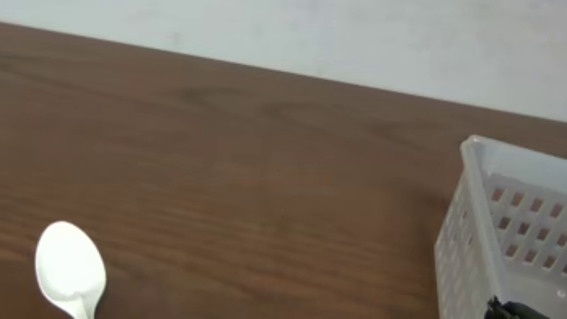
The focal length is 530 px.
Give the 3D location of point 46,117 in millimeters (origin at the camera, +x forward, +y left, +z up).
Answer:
(430, 202, 35)

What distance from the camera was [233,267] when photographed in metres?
0.341

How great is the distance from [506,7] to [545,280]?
1.042 feet

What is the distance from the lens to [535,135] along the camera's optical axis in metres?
0.626

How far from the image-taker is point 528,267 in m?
0.401

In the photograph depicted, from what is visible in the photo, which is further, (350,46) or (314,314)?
(350,46)

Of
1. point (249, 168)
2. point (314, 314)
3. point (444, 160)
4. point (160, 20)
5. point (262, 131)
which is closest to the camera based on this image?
point (314, 314)

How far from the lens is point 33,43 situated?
0.541 metres

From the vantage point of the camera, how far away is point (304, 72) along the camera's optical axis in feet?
2.046

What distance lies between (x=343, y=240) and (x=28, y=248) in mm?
215

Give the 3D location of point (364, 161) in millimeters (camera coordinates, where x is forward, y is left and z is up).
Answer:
(491, -72, -2)

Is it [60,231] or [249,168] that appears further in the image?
[249,168]

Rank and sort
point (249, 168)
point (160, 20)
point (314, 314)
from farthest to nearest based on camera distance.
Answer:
point (160, 20) > point (249, 168) > point (314, 314)

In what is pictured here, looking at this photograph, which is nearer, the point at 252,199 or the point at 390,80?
the point at 252,199

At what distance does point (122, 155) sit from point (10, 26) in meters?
0.275

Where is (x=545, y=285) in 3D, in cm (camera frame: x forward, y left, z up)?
(39.9, -18.6, -9.0)

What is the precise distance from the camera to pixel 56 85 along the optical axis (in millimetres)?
480

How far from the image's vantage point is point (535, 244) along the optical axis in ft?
1.284

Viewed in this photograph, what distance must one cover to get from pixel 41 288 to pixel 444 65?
50.2cm

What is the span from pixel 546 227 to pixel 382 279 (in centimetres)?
12.1

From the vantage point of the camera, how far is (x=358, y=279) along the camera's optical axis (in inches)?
14.22

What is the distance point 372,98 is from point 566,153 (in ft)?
0.705

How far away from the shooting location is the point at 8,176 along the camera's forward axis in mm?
359
